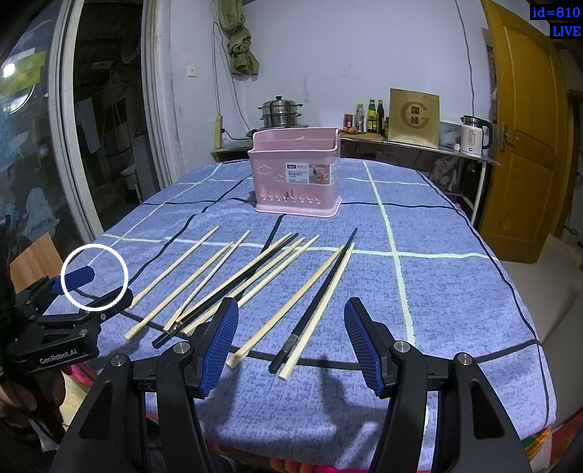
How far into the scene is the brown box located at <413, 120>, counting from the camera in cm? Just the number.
98.3

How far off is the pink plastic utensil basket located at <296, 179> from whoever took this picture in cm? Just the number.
35.5

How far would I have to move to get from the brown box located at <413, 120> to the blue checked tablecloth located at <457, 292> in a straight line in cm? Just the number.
115.2

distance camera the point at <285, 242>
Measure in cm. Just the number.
30.8

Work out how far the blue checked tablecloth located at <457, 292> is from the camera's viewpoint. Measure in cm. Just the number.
19.6

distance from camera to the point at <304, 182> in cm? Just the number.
35.3

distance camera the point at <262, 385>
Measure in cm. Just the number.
14.2

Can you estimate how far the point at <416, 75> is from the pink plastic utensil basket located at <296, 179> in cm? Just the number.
159.2

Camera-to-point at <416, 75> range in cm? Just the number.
113.5

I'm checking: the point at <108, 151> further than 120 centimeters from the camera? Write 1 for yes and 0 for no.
1

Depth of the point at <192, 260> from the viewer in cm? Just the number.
29.0

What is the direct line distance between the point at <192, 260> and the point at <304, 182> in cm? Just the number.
20.7

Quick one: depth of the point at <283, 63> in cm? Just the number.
140.0

